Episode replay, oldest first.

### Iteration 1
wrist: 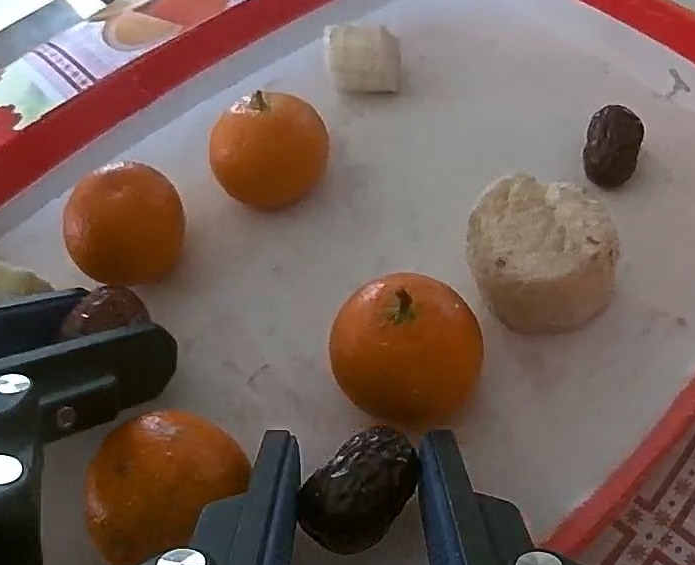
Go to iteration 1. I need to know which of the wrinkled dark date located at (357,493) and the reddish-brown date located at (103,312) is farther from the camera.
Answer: The reddish-brown date.
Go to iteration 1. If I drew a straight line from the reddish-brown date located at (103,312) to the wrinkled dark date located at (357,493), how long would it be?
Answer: 7.4 centimeters.

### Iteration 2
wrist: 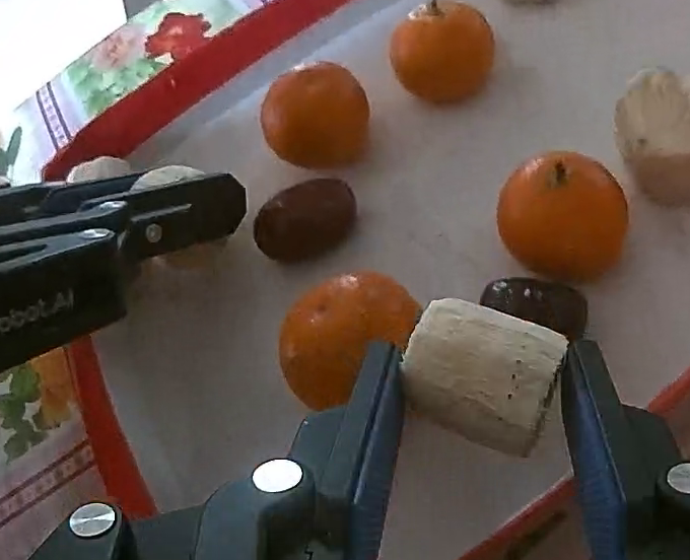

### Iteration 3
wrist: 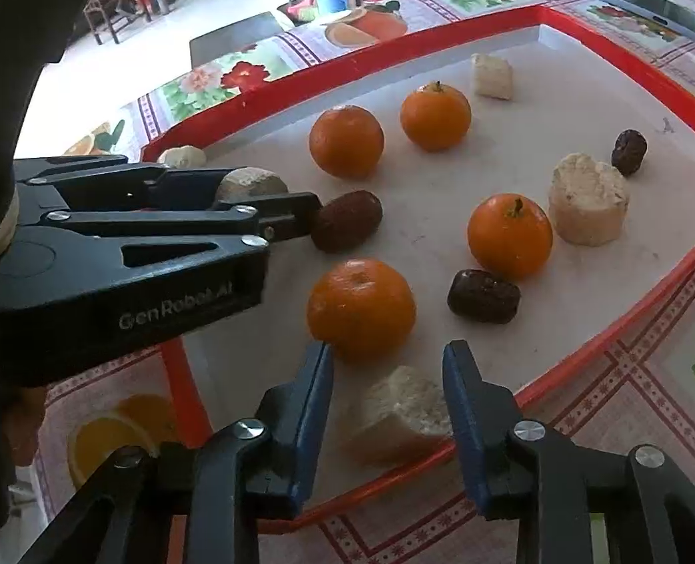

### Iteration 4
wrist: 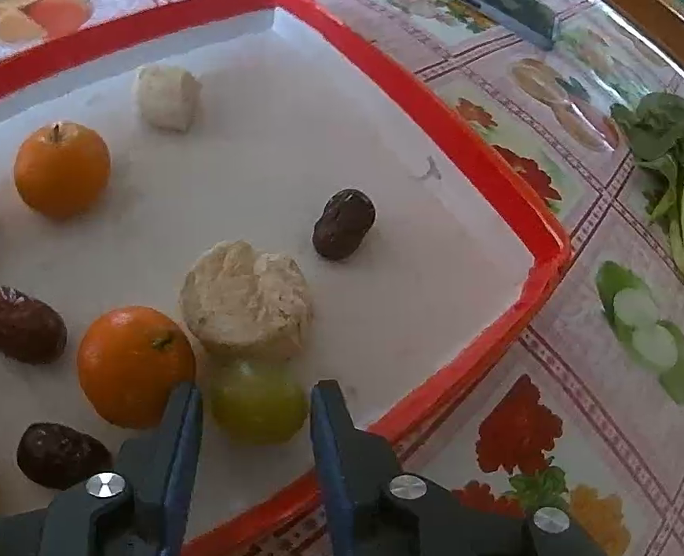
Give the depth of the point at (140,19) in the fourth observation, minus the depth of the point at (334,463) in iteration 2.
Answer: 10.0 centimeters.
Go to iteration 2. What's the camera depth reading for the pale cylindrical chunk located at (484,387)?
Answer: 10.6 centimeters.
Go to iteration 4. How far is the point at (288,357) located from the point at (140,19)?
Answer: 17.1 centimeters.
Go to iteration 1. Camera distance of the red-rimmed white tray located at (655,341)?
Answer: 14.2 centimeters.
